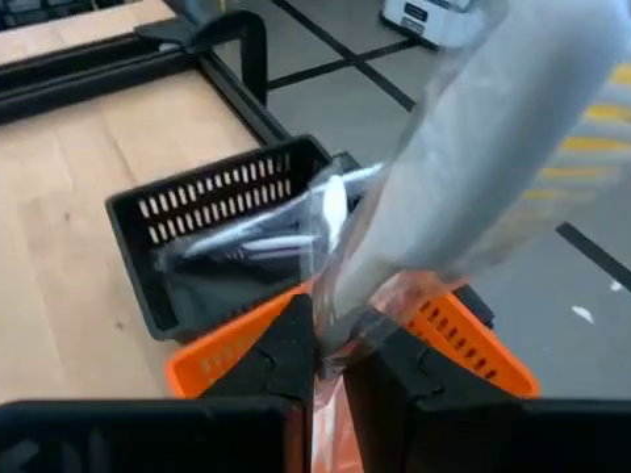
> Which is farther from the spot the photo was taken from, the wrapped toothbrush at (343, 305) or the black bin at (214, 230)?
the black bin
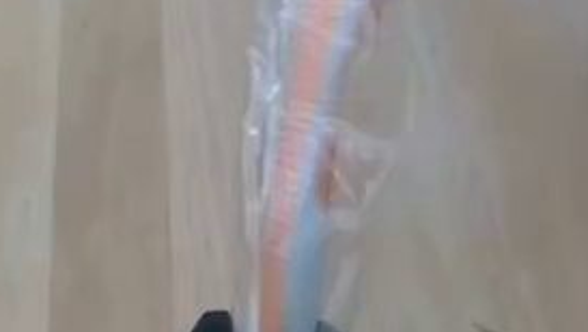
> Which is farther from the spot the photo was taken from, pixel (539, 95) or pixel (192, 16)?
pixel (192, 16)
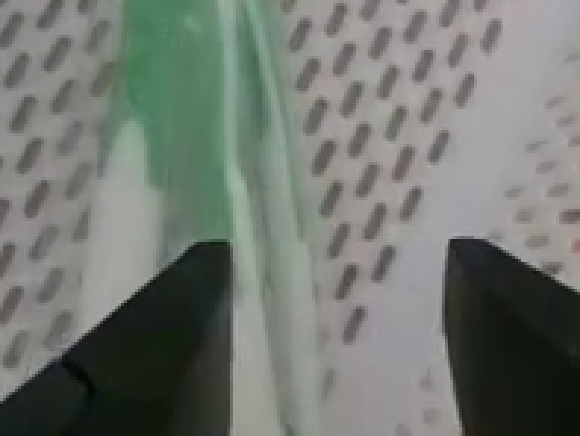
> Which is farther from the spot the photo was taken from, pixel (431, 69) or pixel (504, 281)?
pixel (431, 69)
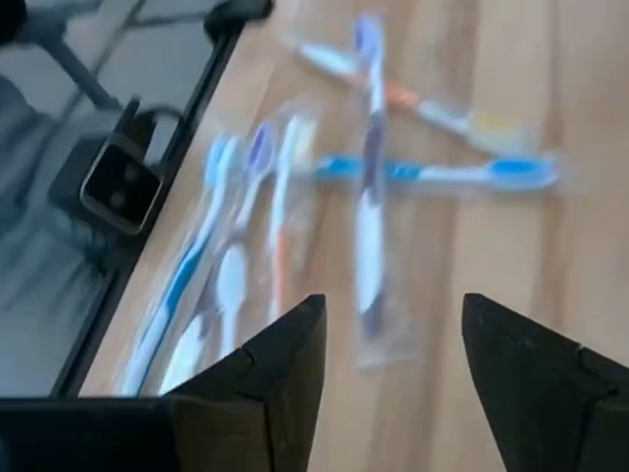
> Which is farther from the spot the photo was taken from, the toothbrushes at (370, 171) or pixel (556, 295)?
the toothbrushes at (370, 171)
